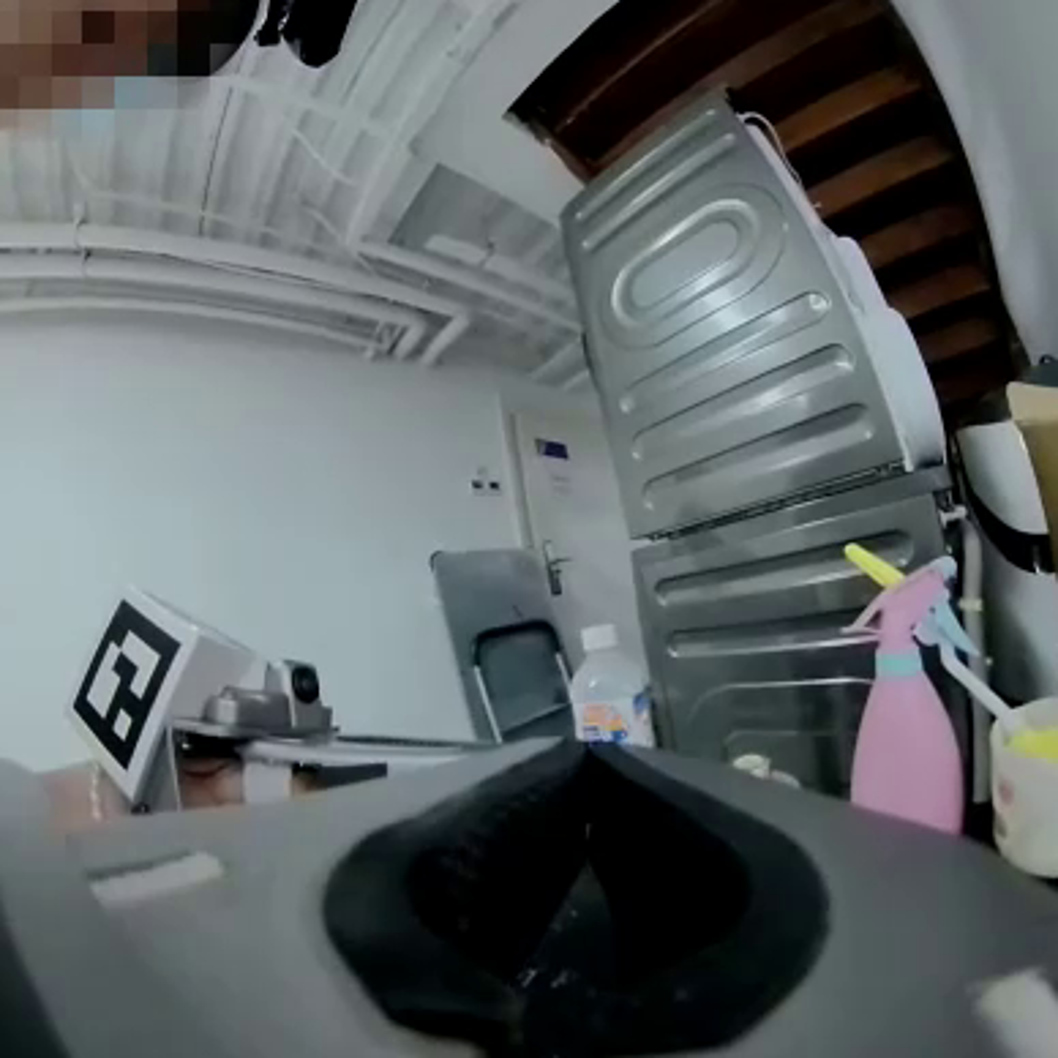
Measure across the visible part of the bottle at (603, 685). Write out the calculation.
Actual span ≈ 6.4 cm
Opposite edges: (571, 685), (644, 685)
Span in pixels = 644 - 571 = 73 px
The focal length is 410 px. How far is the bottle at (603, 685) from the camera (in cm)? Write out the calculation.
Depth = focal length * actual span / span in pixels = 410 * 6.4 / 73 = 35.9 cm
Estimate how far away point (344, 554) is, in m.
1.660
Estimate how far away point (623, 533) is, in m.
3.028
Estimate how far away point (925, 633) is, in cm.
24.4
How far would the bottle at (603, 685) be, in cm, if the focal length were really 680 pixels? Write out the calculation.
Depth = focal length * actual span / span in pixels = 680 * 6.4 / 73 = 59.6 cm
